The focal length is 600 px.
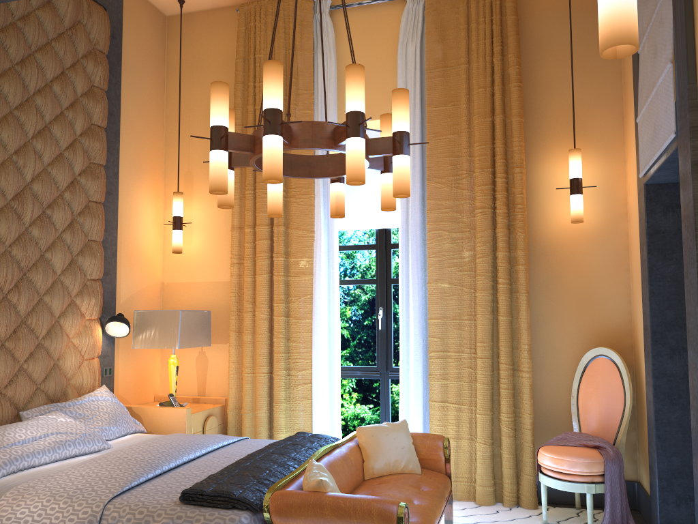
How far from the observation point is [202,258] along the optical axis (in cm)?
539

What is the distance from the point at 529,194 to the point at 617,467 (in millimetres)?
2036

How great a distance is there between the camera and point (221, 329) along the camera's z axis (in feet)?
17.3

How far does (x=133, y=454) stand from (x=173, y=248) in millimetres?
2252

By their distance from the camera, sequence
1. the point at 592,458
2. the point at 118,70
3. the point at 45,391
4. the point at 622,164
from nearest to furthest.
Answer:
1. the point at 592,458
2. the point at 45,391
3. the point at 622,164
4. the point at 118,70

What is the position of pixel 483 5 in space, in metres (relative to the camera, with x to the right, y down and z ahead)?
(1.03, -2.07, 4.65)

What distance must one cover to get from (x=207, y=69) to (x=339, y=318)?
2.60 metres

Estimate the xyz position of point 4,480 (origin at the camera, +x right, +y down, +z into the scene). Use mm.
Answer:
(-1773, 1058, 3109)

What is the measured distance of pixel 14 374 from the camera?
3802 mm

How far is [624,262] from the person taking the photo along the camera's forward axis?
4416mm

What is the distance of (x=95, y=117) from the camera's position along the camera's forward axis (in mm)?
4557

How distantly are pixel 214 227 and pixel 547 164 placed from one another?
9.34 ft

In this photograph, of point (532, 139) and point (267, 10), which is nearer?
point (532, 139)

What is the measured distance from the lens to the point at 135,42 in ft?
17.0

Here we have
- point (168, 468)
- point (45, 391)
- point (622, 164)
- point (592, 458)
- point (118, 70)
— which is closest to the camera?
point (168, 468)

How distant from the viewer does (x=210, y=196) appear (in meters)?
5.41

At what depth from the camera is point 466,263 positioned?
4.60m

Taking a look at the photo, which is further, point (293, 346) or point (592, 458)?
point (293, 346)

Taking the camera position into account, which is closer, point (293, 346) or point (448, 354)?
point (448, 354)

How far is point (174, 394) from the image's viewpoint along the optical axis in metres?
4.85

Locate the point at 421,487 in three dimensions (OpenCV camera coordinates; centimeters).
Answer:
(42, 122, 348)

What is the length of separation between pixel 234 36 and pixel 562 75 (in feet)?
9.39

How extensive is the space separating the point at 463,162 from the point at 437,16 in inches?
46.9
